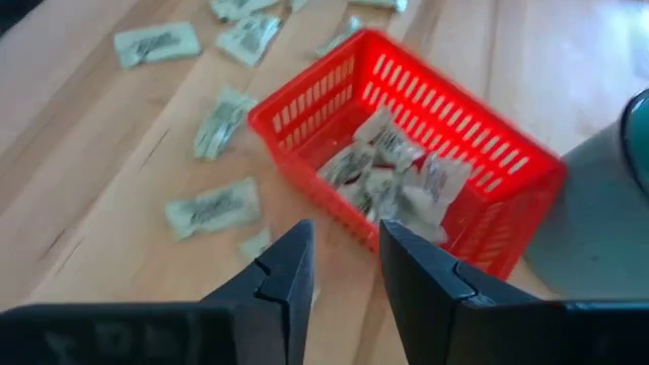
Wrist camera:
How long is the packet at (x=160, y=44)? I make the packet at (x=160, y=44) about 0.06 m.
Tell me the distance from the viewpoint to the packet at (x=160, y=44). Close to 0.26 m.
